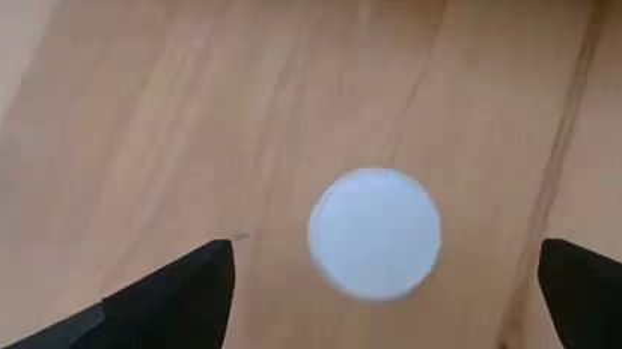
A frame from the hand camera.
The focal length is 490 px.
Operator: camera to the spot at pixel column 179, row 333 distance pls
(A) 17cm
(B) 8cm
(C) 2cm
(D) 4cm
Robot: B
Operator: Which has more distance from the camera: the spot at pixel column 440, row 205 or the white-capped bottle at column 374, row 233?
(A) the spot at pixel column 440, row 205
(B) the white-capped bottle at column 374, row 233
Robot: A
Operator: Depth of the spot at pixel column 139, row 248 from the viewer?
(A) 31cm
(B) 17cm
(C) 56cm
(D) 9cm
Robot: B
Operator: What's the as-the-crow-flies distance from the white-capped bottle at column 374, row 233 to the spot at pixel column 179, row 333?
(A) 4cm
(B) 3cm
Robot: A
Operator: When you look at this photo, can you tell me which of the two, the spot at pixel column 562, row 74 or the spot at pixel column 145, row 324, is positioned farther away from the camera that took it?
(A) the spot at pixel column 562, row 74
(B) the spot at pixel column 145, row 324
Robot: A
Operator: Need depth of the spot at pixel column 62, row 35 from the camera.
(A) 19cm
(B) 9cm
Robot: A
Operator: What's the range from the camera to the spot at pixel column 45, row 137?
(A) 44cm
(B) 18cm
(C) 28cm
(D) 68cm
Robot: B
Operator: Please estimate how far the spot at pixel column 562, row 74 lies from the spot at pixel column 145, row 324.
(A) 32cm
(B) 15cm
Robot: B
